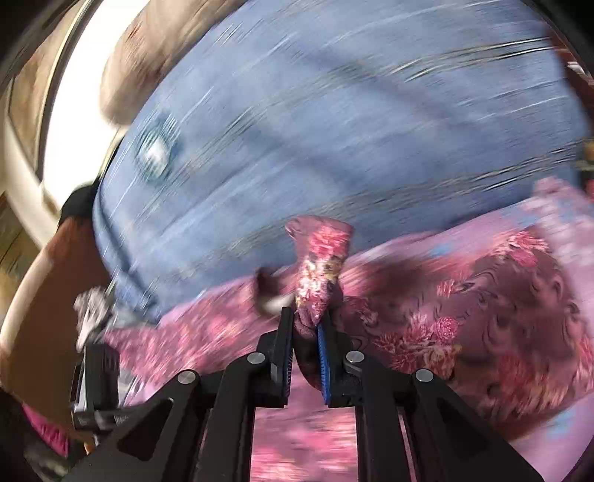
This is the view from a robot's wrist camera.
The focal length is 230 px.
more remote of the spot at pixel column 115, row 242 and the spot at pixel column 290, row 415	The spot at pixel column 115, row 242.
depth to the spot at pixel column 339, row 403	0.065 m.
nearer of the spot at pixel column 480, row 367 and the spot at pixel column 431, row 164	The spot at pixel column 480, row 367.
sensor-to-spot at pixel column 304, row 167 distance	0.257 m.
